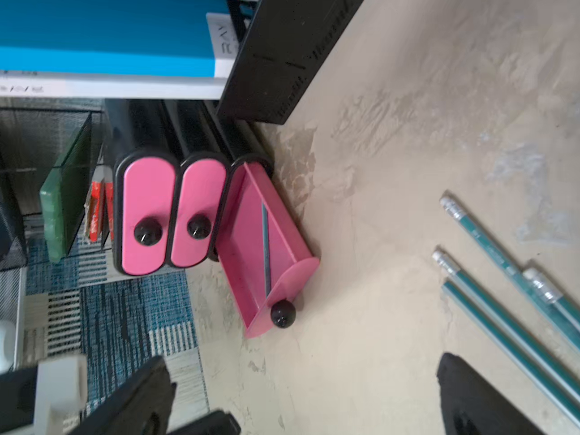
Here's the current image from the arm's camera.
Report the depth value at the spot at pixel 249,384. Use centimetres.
53.9 cm
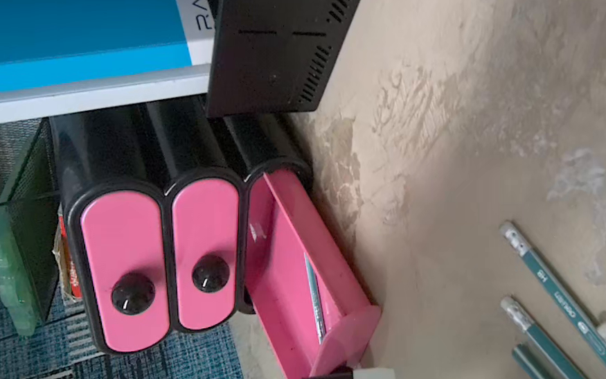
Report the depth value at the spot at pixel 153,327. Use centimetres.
48.4 cm
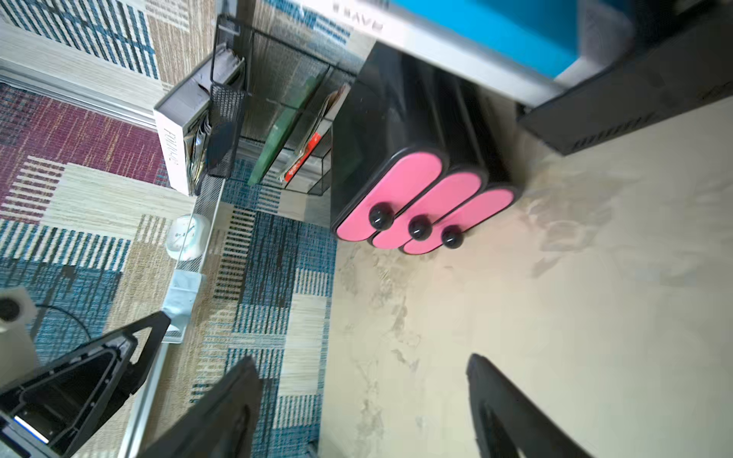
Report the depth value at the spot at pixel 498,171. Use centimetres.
30.1 cm
